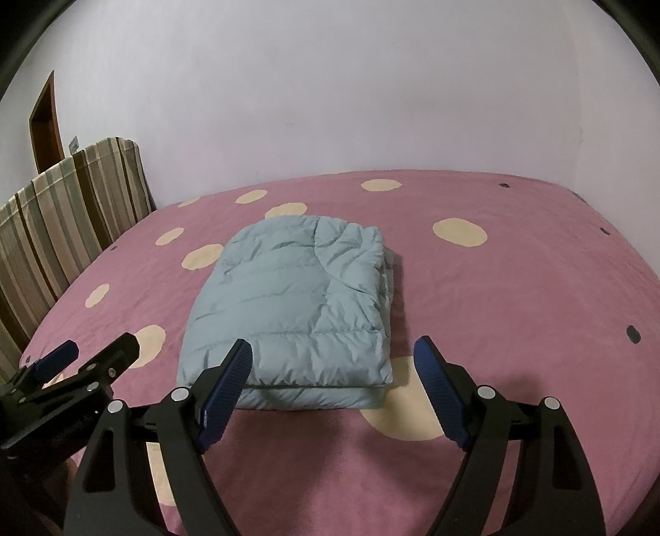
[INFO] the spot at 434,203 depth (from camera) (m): 0.521
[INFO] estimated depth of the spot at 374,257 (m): 0.317
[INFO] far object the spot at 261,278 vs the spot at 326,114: spot at 326,114
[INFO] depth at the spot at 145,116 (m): 0.731
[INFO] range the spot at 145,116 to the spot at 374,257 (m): 1.208
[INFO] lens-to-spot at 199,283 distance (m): 0.420
